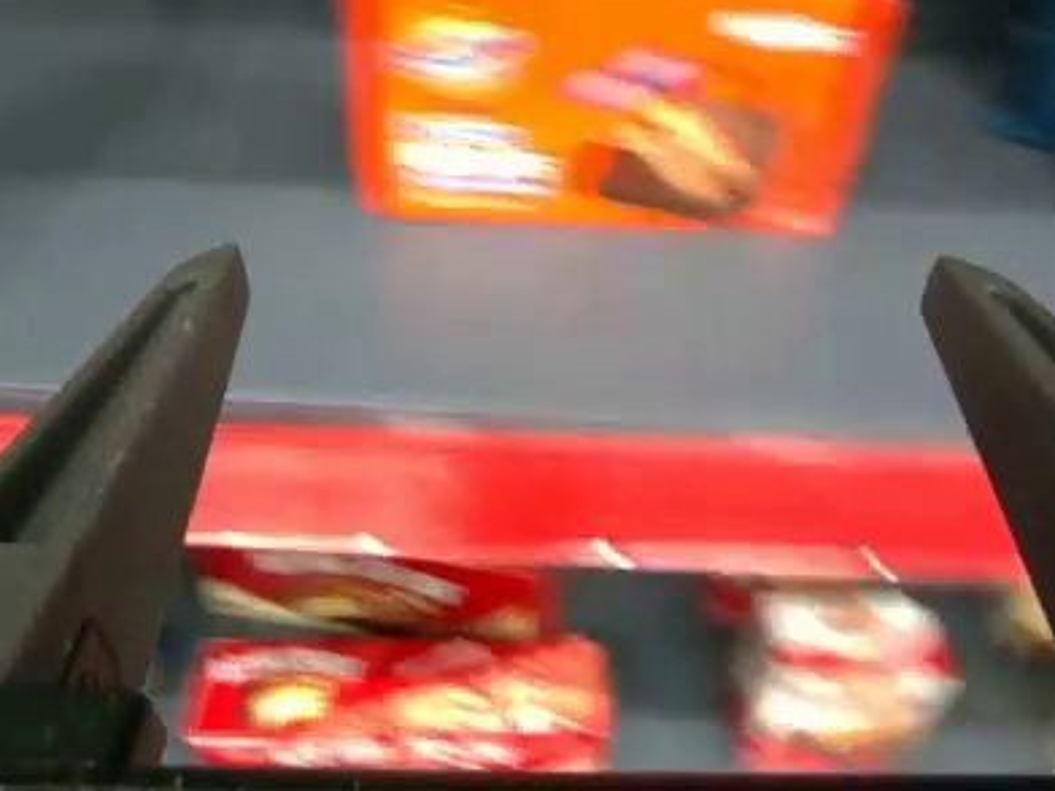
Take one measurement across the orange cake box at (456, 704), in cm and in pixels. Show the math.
Real size ≈ 23.0 cm
Edges: (190, 704), (611, 704)
Size in the image = 611 - 190 = 421 px
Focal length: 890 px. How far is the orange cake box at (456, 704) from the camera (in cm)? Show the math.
Distance from the camera = focal length × real size / size in the image = 890 × 23.0 / 421 = 48.6 cm
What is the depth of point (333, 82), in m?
0.431
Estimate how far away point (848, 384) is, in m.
0.295
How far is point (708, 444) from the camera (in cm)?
27.7
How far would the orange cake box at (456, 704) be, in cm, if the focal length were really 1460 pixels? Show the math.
Distance from the camera = focal length × real size / size in the image = 1460 × 23.0 / 421 = 79.8 cm
